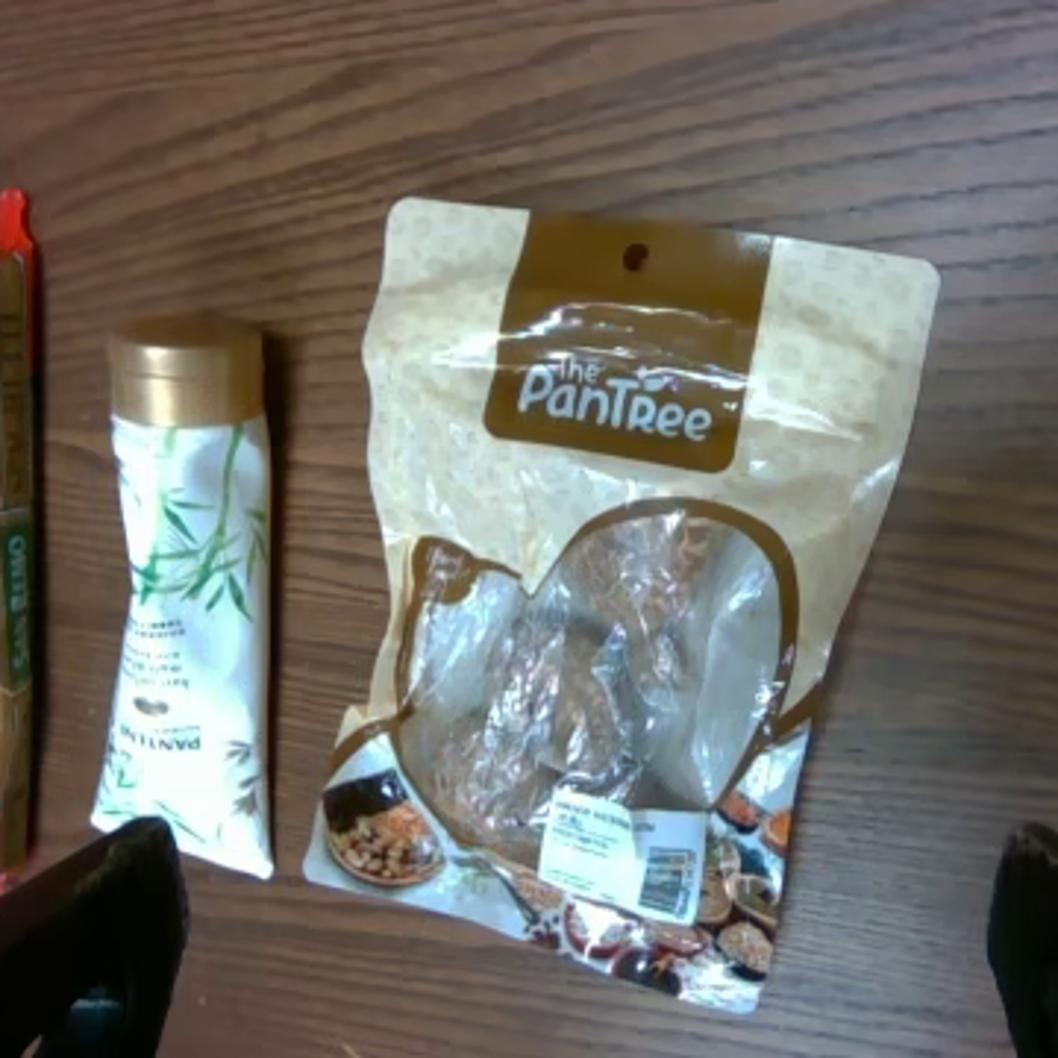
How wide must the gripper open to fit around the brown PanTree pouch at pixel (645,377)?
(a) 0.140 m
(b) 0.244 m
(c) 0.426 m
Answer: (a) 0.140 m
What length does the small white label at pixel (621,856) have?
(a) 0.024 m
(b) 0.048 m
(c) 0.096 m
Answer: (b) 0.048 m
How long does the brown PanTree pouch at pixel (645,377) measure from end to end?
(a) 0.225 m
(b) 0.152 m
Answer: (a) 0.225 m
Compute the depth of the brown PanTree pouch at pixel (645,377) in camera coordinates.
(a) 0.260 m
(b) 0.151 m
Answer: (a) 0.260 m
